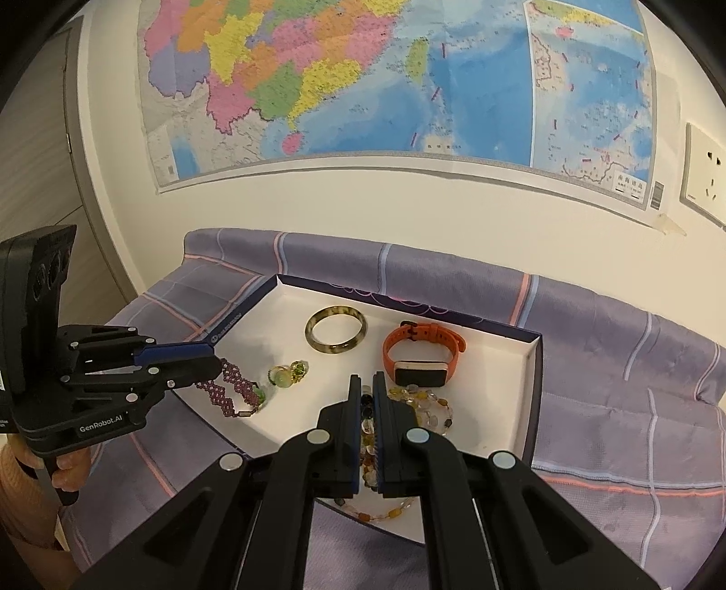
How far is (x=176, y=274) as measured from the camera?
43.2cm

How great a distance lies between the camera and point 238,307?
288mm

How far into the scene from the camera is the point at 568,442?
15.9 cm

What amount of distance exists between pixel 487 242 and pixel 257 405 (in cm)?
27.6

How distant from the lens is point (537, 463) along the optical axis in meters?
0.155

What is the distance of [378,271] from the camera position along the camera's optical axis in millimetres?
335

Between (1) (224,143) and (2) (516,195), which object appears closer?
(2) (516,195)

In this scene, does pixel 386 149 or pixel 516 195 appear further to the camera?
pixel 386 149

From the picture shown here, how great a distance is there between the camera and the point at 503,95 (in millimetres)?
167

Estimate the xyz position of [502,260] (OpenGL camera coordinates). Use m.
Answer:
(0.150, 0.058, -0.273)

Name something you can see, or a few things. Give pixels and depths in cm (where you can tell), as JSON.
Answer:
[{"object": "wall", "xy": [363, 204], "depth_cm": 31.6}, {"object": "tray floor", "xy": [231, 395]}]

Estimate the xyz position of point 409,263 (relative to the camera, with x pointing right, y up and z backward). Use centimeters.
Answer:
(5.2, 5.8, -31.3)

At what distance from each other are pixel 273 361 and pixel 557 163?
0.334m

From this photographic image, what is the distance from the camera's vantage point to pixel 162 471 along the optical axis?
170mm

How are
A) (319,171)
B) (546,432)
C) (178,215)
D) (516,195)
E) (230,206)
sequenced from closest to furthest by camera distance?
(546,432)
(516,195)
(319,171)
(230,206)
(178,215)

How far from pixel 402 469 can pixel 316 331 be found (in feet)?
0.737

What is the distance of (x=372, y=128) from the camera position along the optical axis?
0.813ft

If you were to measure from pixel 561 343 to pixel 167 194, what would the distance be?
32.23 inches
